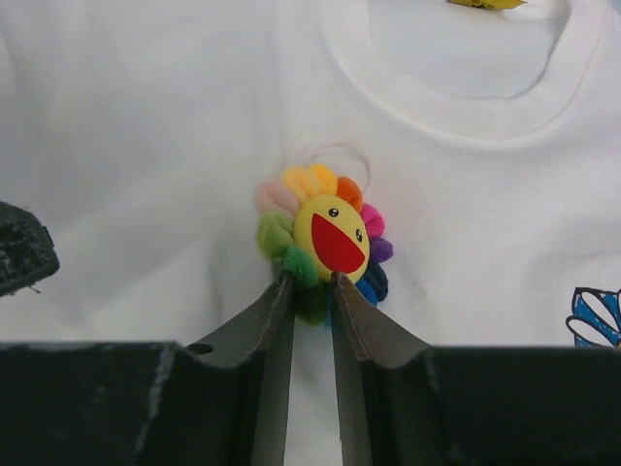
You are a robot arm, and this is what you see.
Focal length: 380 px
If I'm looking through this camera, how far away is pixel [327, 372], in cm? 15.7 centimetres
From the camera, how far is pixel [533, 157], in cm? 21.6 centimetres
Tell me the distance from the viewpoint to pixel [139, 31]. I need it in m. 0.181 metres
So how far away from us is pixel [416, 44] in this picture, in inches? 8.7 inches
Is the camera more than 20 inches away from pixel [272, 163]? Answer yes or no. No
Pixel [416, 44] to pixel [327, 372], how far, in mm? 188 millimetres
